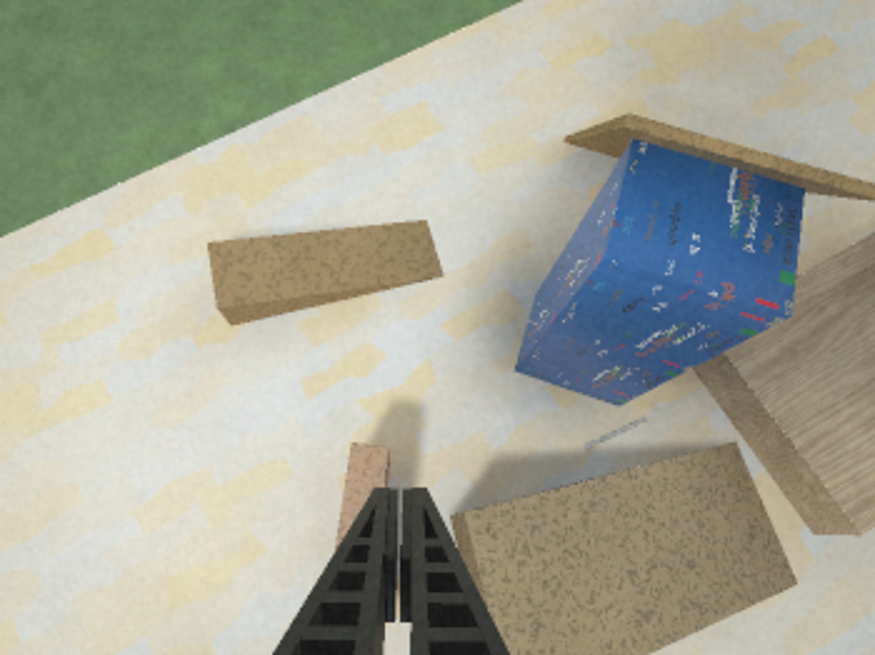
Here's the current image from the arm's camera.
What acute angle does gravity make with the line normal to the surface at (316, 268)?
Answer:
13°.
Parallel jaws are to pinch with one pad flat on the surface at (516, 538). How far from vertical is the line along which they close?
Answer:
22°.
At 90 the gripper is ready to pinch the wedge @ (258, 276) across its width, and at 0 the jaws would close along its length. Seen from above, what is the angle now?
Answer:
15°.
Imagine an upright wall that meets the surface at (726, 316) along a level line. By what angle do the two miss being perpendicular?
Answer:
90°.
